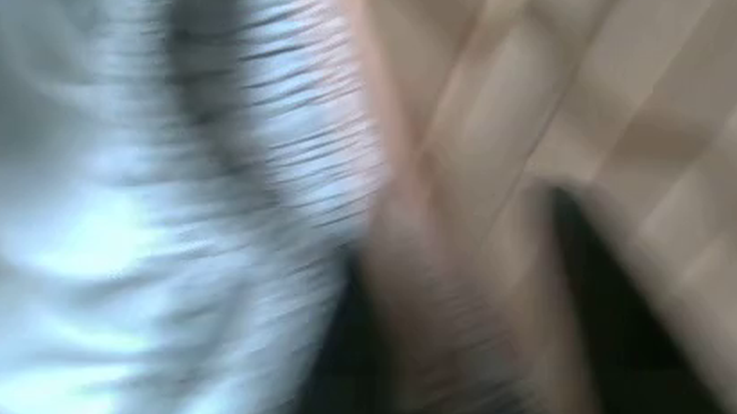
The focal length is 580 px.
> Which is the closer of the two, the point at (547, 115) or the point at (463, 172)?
the point at (547, 115)
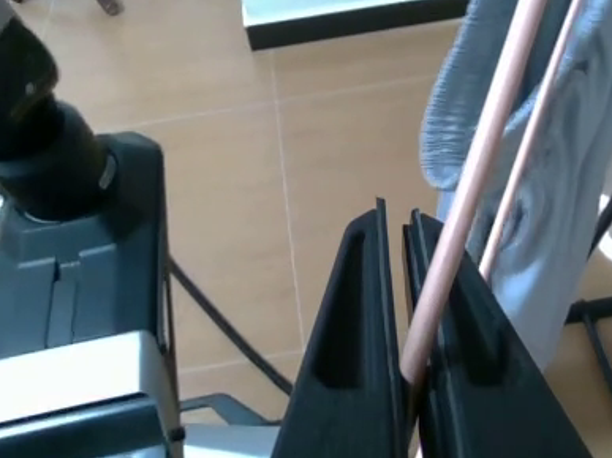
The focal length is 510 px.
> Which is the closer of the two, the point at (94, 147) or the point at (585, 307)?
the point at (94, 147)
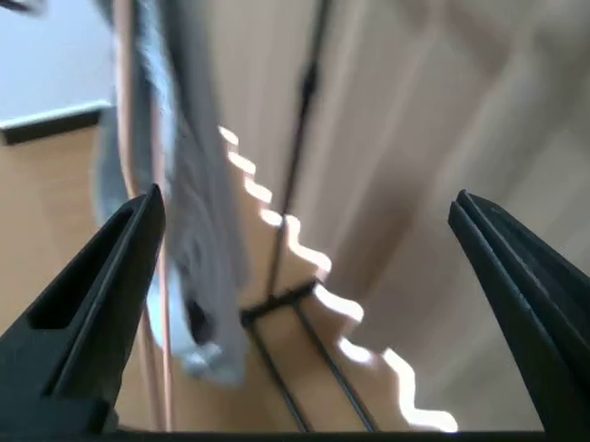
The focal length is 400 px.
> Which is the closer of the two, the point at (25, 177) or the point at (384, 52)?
the point at (384, 52)
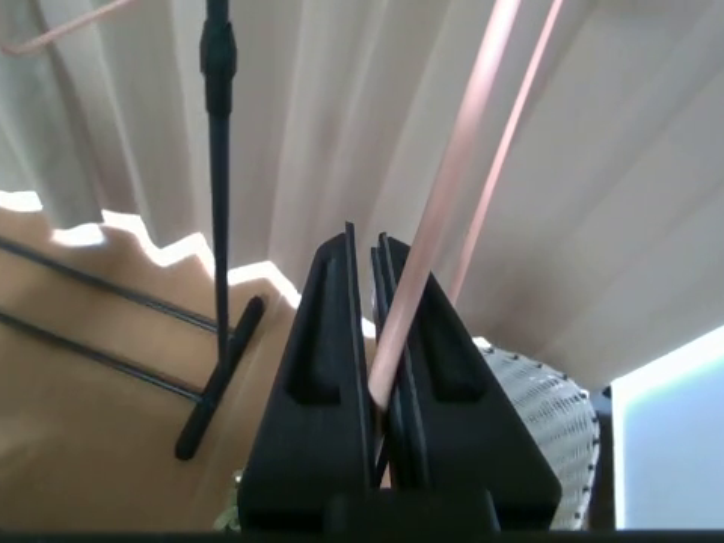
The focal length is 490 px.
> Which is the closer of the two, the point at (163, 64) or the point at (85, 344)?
the point at (163, 64)
